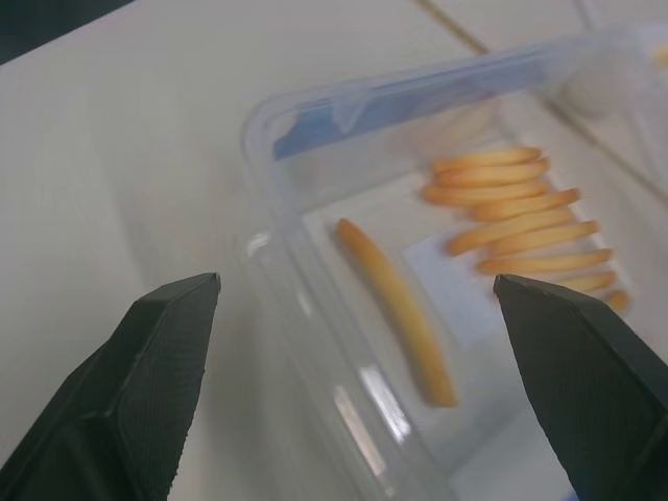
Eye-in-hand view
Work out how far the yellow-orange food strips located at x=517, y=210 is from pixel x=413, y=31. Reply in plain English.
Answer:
The real-world distance between the yellow-orange food strips located at x=517, y=210 and pixel x=413, y=31 is approximately 4.4 in.
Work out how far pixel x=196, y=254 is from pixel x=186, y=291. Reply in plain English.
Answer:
The real-world distance between pixel x=196, y=254 and pixel x=186, y=291 is approximately 2.6 in.
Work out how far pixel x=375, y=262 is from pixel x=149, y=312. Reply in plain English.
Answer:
The real-world distance between pixel x=375, y=262 and pixel x=149, y=312 is approximately 4.0 in.
